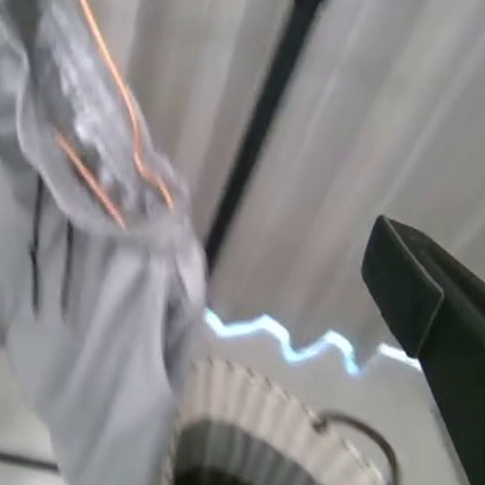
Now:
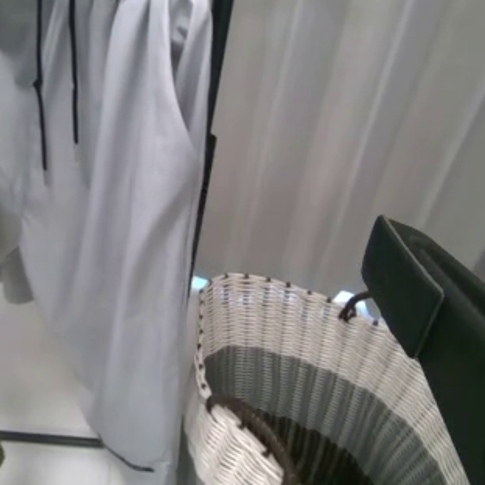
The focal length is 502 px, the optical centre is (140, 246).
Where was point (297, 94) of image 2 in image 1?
[320, 160]
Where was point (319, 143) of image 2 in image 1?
[333, 208]
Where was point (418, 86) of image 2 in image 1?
[447, 172]
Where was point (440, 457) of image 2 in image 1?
out of view
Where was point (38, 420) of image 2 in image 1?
[16, 439]
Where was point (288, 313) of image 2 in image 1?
[266, 407]
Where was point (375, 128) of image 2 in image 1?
[393, 204]
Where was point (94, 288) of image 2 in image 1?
[69, 435]
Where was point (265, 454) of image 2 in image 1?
out of view
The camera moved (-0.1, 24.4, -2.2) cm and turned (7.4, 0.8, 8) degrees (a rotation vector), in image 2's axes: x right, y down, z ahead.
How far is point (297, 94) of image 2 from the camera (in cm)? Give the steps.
Same point in image 1: (320, 160)
Lens distortion: small
Corrected for the turn = (320, 160) rotated by (-7.4, -0.8, -8) degrees = (300, 203)
Shift in y = 203 - 94 = 109 px
Pixels from centre = 203 - 246 = -43 px
Depth = (focal length * move down - pixels from centre * move ahead) / shift = (502 * 24.4 - (-43) * (-2.2)) / 109 = (12248.8 - 94.6) / 109 = 12154.2 / 109 = 111.5 cm
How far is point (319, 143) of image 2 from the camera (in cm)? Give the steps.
Same point in image 1: (333, 208)
Lens distortion: small
Corrected for the turn = (333, 208) rotated by (-7.4, -0.8, -8) degrees = (322, 247)
Shift in y = 247 - 143 = 104 px
Pixels from centre = 247 - 246 = 1 px
Depth = (focal length * move down - pixels from centre * move ahead) / shift = (502 * 24.4 - 1 * (-2.2)) / 104 = (12248.8 - (-2.2)) / 104 = 12251 / 104 = 117.8 cm
